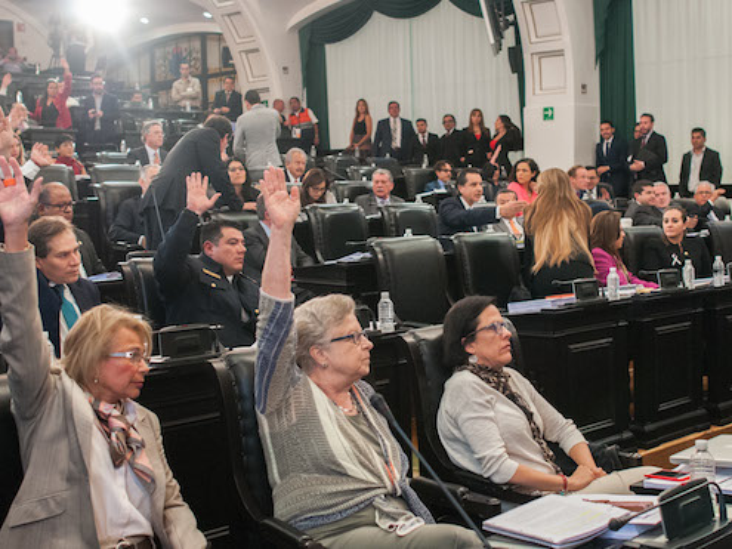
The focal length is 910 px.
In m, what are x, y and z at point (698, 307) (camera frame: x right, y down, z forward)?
(1.59, 0.16, 4.24)

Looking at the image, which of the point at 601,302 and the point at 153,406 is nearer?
the point at 153,406

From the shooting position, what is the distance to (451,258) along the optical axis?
513cm

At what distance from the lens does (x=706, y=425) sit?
4218mm

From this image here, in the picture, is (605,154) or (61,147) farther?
(605,154)

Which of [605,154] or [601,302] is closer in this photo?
[601,302]

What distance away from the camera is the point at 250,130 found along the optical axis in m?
7.67

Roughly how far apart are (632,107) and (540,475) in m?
8.85

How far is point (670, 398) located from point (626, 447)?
1.20 feet

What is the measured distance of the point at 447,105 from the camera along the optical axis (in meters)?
13.0

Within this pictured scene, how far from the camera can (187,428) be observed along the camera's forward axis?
277cm

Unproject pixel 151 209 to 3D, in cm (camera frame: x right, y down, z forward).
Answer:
(-120, -36, 512)

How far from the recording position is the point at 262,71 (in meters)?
14.6

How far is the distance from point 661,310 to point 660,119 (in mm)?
6982

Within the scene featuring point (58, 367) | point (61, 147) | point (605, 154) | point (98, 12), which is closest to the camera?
point (58, 367)

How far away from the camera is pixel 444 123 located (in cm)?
1171

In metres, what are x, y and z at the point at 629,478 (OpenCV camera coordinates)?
(0.75, 0.58, 2.54)

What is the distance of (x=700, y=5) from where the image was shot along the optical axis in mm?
9912

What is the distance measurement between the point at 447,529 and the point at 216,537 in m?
0.96

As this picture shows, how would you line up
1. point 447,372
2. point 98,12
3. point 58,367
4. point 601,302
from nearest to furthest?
point 58,367
point 447,372
point 601,302
point 98,12

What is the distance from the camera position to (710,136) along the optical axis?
395 inches

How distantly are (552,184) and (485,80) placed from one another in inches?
326

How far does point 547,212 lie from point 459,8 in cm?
843
